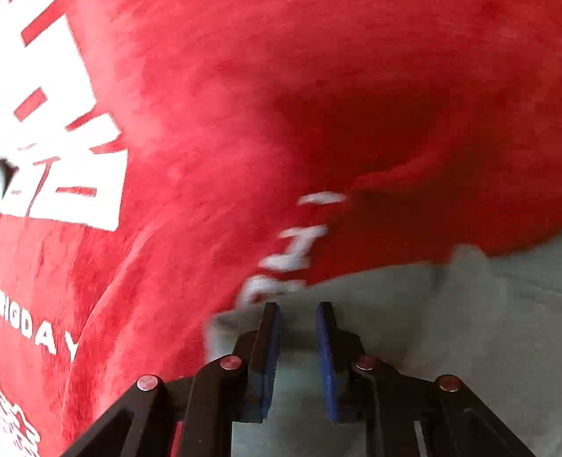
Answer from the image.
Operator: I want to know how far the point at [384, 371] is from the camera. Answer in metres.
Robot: 0.068m
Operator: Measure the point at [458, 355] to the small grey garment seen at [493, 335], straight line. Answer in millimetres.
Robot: 20mm
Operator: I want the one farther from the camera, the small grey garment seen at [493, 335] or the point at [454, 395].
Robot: The small grey garment seen at [493, 335]
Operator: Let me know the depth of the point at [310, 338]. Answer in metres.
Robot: 0.101m
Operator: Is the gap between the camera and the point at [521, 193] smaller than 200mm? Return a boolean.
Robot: True
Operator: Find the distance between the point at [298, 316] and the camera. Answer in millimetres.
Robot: 106mm
